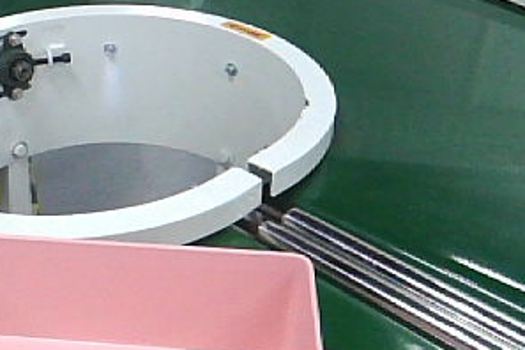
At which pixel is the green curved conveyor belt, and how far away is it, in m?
(524, 154), 1.055 m
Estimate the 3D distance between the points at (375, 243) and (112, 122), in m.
0.61
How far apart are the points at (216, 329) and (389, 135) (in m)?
0.46
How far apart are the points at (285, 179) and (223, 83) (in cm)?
39.7
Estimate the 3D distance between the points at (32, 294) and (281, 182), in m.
0.33
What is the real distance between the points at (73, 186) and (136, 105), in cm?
108.2
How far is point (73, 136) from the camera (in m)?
1.43
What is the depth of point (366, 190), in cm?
97.3
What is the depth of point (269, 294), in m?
0.71
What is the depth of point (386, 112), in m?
1.14
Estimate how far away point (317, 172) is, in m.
0.99
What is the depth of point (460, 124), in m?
1.11
